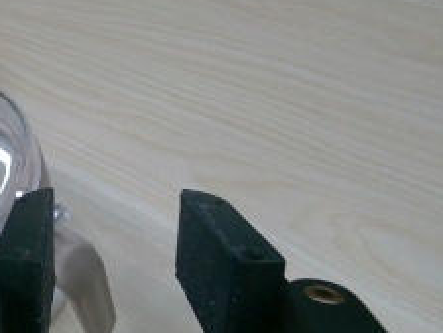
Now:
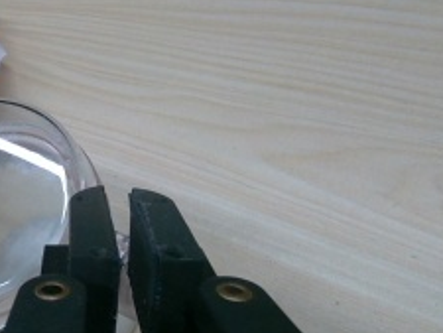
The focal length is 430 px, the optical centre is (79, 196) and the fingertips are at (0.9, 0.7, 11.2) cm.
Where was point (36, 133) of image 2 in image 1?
out of view
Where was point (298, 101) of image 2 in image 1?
[233, 136]
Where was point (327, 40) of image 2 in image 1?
[265, 89]
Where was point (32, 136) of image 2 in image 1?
out of view
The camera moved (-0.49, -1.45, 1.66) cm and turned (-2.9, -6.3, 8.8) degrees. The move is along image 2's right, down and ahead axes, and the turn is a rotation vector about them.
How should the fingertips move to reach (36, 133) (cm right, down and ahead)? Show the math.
In image 1: out of view, so can't triangulate
Estimated depth ~ 15.2 cm
Right of the camera = (x - centre x) * depth / focal length = (36 - 79) * 15.2 / 430 = -1.5 cm
Down from the camera = (y - centre y) * depth / focal length = (133 - 196) * 15.2 / 430 = -2.2 cm
Offset = (right, down, depth) - fingertips = (-1.5, -2.2, 15.2) - (0.9, 0.7, 11.2) = (-2.4, -2.9, 4.0) cm
Would closing now pinch that exact spot? no
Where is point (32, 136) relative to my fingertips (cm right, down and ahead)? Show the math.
In image 1: out of view, so can't triangulate
Estimated depth ~ 15.3 cm
Right of the camera = (x - centre x) * depth / focal length = (32 - 79) * 15.3 / 430 = -1.7 cm
Down from the camera = (y - centre y) * depth / focal length = (136 - 196) * 15.3 / 430 = -2.1 cm
Offset = (right, down, depth) - fingertips = (-1.7, -2.1, 15.3) - (0.9, 0.7, 11.2) = (-2.6, -2.8, 4.1) cm
Would closing now pinch that exact spot? no
